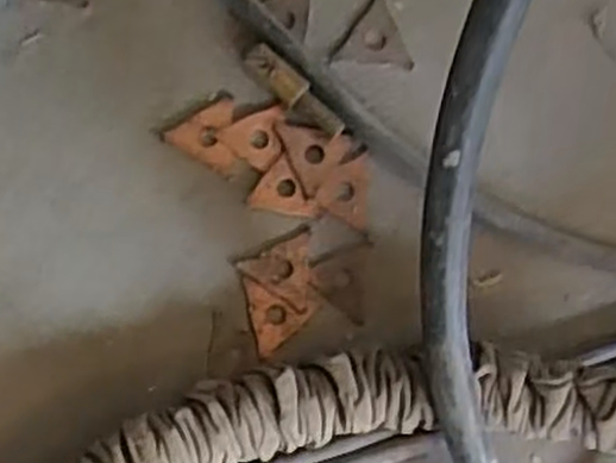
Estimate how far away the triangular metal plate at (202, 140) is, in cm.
47.4
